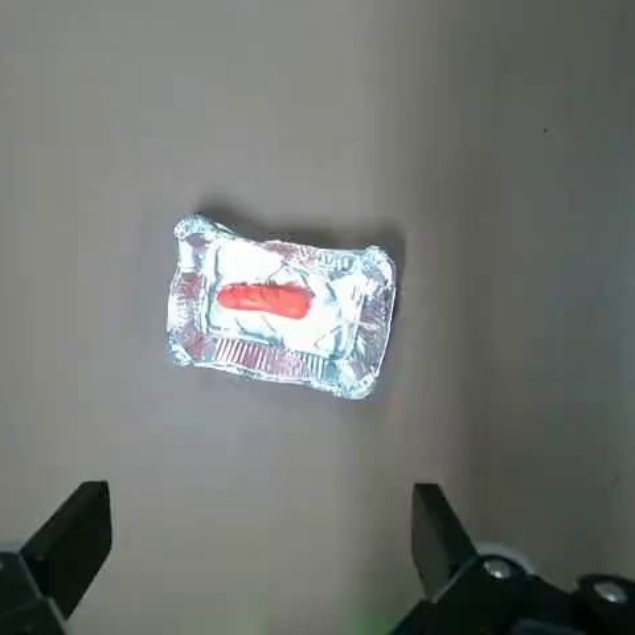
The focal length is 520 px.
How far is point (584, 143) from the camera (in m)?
0.50
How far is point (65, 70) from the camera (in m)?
0.51
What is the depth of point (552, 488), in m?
0.58
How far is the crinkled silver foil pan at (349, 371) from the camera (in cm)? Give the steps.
True span: about 22.0 cm
Edge pixels: (170, 289), (389, 327)
Apparent span = sqrt((389 - 170)^2 + (327 - 289)^2) = 222 px
Depth = focal length * true span / apparent span = 520 * 22.0 / 222 = 51.5 cm
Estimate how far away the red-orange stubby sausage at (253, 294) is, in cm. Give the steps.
True span: about 9.2 cm
Edge pixels: (221, 289), (309, 304)
Apparent span = sqrt((309 - 221)^2 + (304 - 289)^2) = 89 px
Depth = focal length * true span / apparent span = 520 * 9.2 / 89 = 53.8 cm
